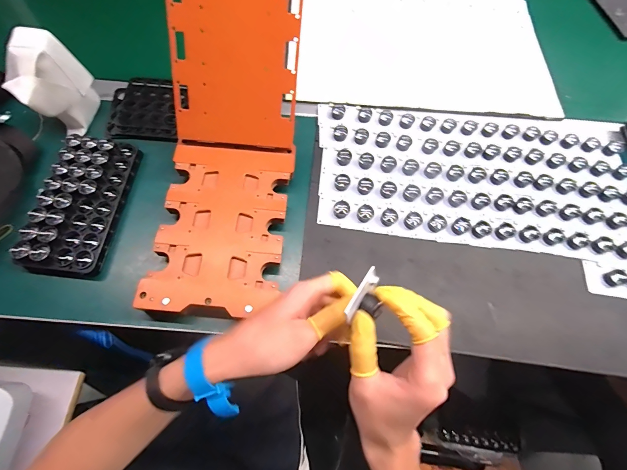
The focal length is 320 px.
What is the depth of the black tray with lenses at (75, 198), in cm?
42.5
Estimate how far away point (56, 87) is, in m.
0.41
